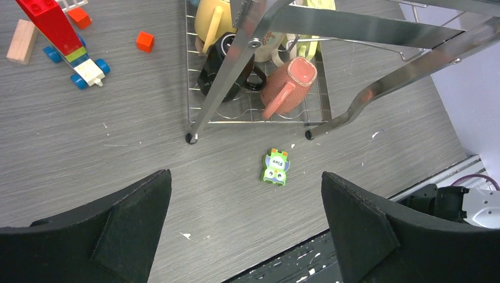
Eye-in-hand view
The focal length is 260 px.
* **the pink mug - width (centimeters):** 7.3
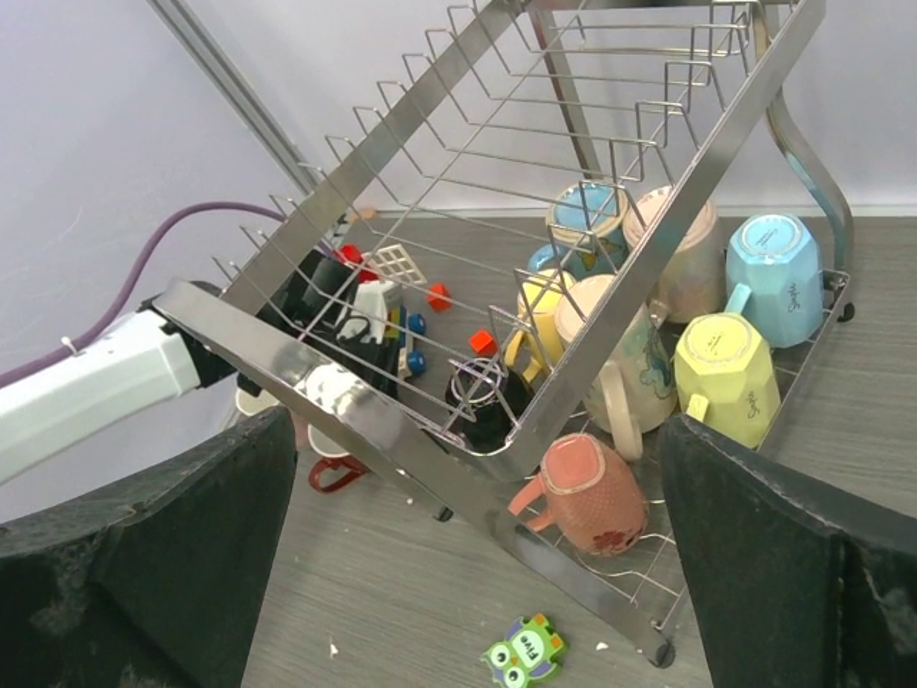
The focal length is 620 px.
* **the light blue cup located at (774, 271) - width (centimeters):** 7.8
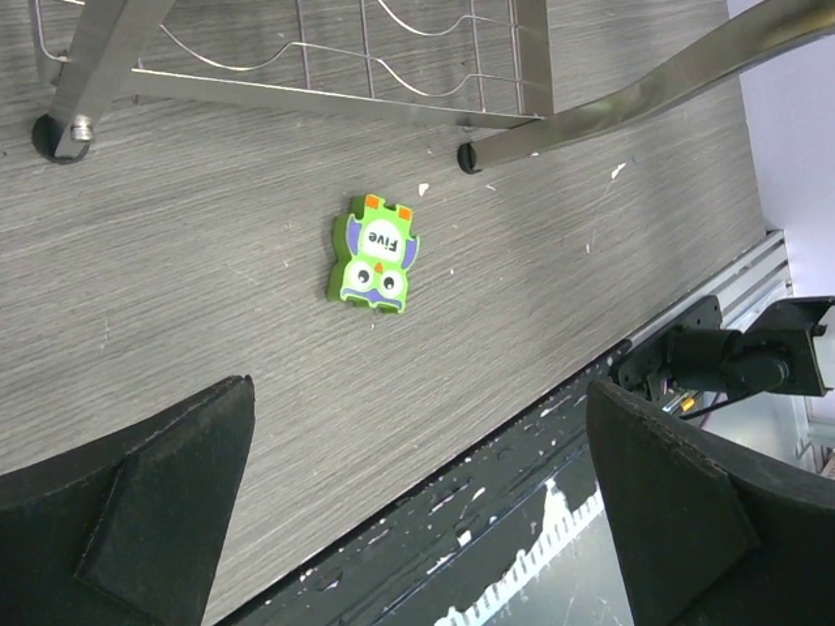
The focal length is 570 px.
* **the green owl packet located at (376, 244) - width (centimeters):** 5.3
